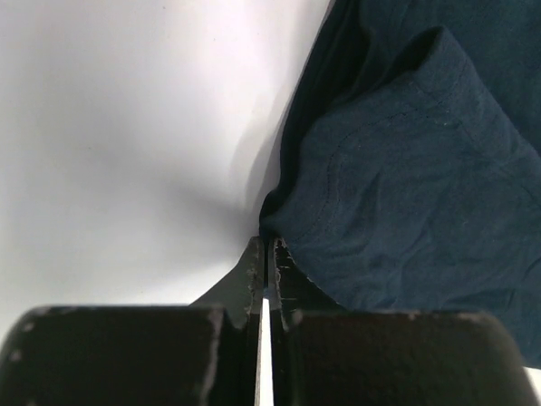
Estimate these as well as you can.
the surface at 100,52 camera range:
10 cm
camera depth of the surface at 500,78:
17 cm
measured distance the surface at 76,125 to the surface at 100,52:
2 cm
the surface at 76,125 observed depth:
11 cm
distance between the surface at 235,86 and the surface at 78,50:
5 cm
